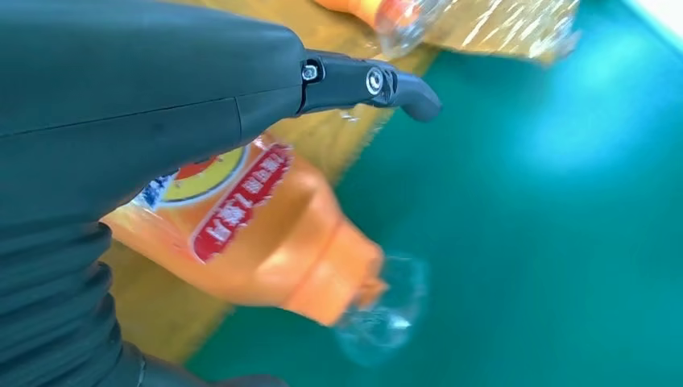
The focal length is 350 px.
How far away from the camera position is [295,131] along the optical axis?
0.844 feet

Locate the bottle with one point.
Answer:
(266, 234)
